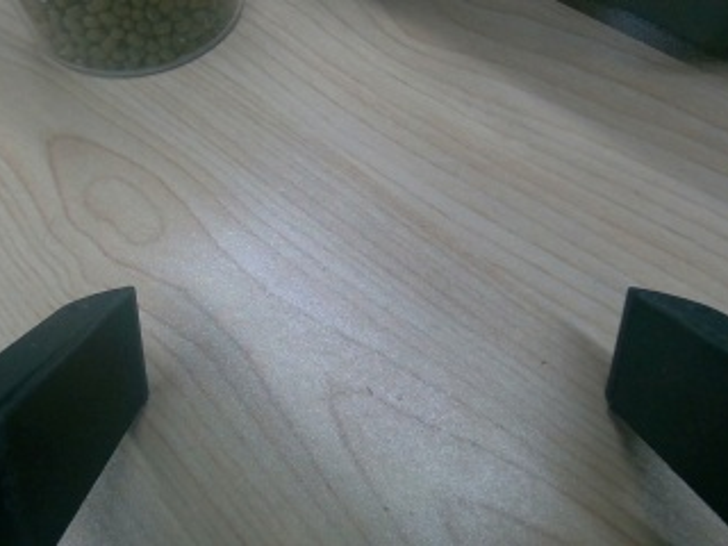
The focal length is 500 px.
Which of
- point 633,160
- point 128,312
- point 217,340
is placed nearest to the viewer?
point 128,312

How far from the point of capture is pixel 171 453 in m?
0.076

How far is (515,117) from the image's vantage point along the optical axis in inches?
4.49

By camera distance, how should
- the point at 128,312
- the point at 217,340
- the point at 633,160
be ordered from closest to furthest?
the point at 128,312 < the point at 217,340 < the point at 633,160

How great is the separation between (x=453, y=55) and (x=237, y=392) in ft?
0.310

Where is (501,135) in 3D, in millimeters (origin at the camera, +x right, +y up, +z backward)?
(30, 30, -111)

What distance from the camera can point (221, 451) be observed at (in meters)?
0.077

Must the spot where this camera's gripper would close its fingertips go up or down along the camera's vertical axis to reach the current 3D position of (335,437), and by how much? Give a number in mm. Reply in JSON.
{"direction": "down", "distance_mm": 20}

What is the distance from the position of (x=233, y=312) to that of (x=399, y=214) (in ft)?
0.124

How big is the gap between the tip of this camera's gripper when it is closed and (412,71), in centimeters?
5.6

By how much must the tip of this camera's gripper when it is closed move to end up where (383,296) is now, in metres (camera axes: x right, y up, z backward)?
(0.002, 0.002, 0.021)

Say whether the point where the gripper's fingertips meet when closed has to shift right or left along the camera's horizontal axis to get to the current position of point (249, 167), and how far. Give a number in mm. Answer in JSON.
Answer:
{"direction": "left", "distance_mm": 26}

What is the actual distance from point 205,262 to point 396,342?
0.127 feet

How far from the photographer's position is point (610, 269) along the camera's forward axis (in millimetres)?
97

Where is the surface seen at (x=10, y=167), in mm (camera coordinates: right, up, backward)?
(-76, 23, -100)

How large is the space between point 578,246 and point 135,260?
0.086m

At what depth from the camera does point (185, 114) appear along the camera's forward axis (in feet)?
0.359

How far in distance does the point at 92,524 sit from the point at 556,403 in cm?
7.5

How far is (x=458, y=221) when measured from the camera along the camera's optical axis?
0.100 meters

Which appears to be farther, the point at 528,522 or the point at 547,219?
the point at 547,219

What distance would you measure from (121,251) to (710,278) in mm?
112

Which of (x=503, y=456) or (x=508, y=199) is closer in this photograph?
(x=503, y=456)

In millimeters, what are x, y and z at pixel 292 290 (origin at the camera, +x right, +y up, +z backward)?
(-13, -3, -91)

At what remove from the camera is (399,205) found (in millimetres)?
101

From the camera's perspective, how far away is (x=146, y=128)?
4.21 inches

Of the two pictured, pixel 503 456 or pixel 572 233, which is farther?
pixel 572 233

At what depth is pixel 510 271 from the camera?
95 millimetres
